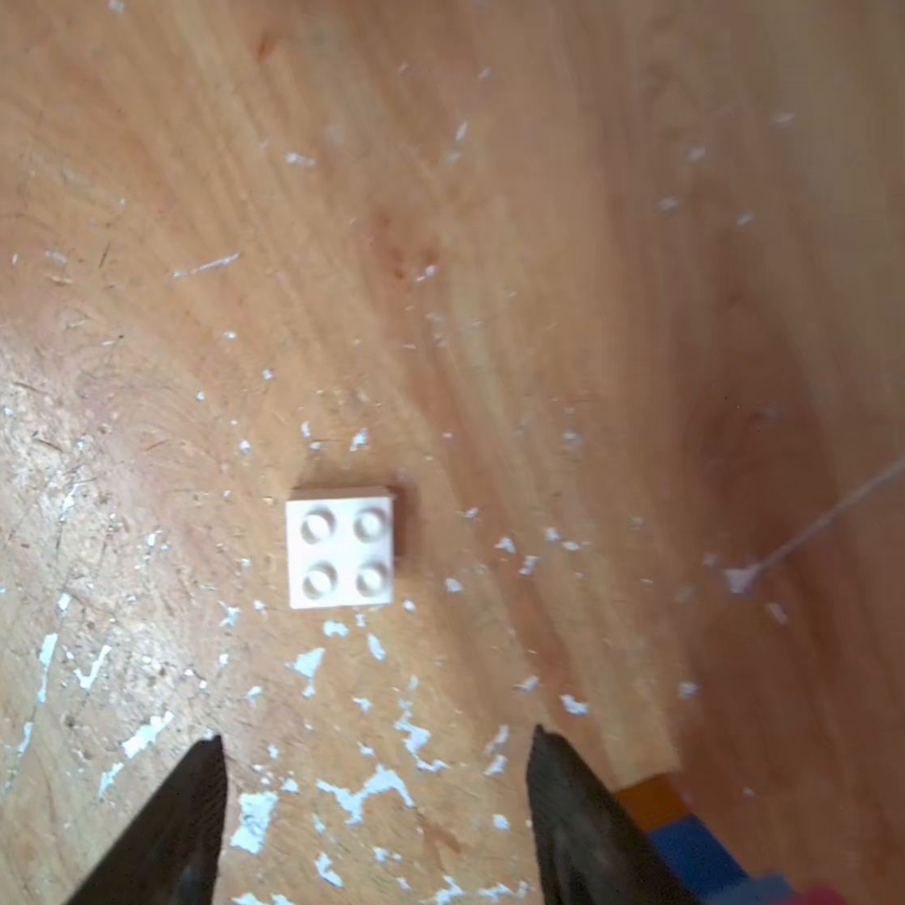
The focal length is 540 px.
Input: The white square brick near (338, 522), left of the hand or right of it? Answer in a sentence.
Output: Aligning the TCP with the white square brick near (338, 522) requires a shift to the left.
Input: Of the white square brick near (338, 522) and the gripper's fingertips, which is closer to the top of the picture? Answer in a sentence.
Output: The white square brick near (338, 522) is nearer the top of the picture than the gripper's fingertips.
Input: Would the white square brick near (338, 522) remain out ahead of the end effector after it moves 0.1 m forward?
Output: no
